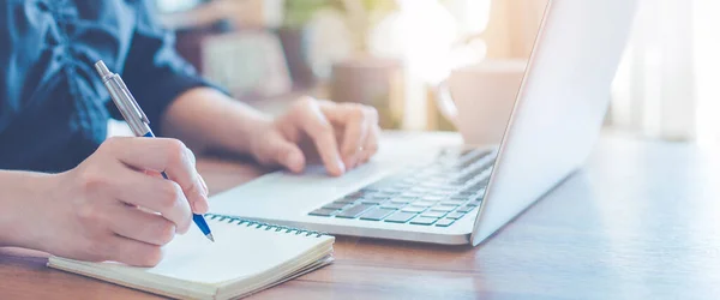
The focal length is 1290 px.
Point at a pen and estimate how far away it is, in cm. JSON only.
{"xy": [136, 120], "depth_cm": 85.7}
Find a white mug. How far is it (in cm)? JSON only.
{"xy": [481, 99], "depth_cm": 119.9}
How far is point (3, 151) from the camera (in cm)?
113.2
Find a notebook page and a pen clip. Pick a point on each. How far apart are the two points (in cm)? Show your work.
Notebook page: at (231, 253), depth ≈ 82.7 cm
Pen clip: at (132, 101), depth ≈ 85.4 cm
Gap in the image plane ≈ 12.0 cm
Depth gap = 85.4 - 82.7 = 2.7 cm
Straight-line distance = √(gap in the image plane² + depth gap²) = √(12.0² + 2.7²) = 12.3 cm
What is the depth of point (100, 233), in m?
0.82
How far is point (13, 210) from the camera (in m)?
0.86
